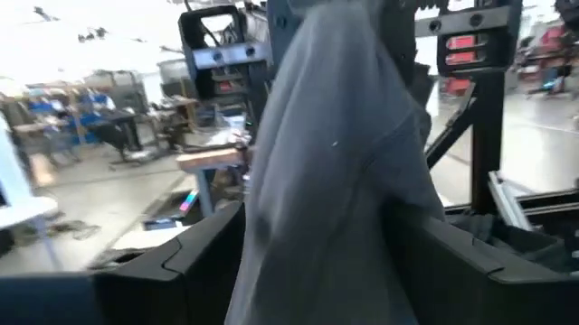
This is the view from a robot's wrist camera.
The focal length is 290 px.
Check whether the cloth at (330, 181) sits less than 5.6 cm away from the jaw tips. yes
